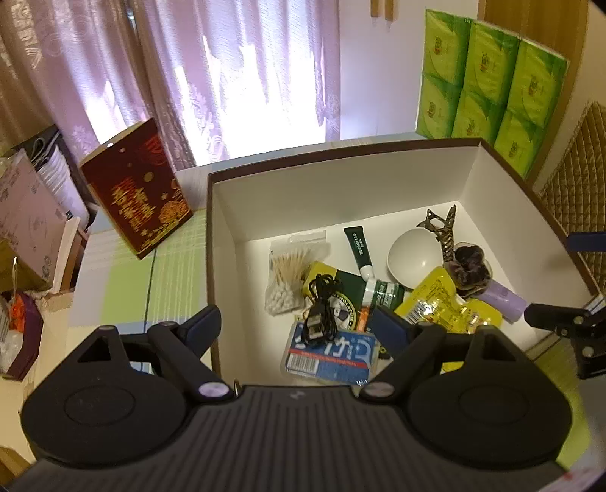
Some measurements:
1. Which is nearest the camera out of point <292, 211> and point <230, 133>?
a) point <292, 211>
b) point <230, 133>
a
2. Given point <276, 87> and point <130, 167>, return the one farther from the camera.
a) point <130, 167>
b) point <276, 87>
b
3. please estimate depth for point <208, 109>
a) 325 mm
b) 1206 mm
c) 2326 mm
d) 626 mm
b
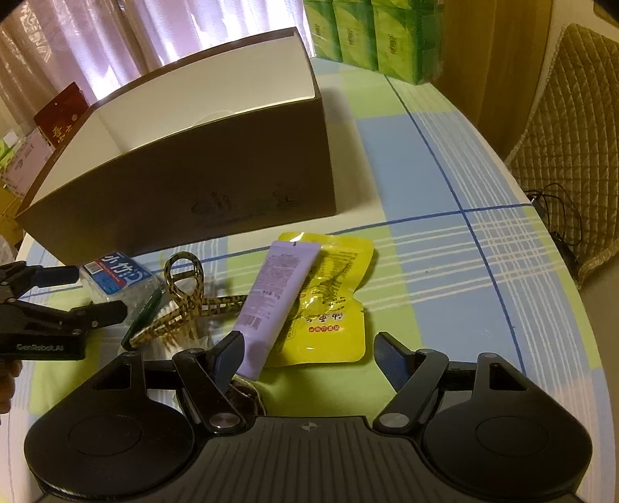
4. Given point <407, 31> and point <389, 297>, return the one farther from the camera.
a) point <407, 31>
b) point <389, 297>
a
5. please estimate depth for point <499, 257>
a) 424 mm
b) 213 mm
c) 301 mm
b
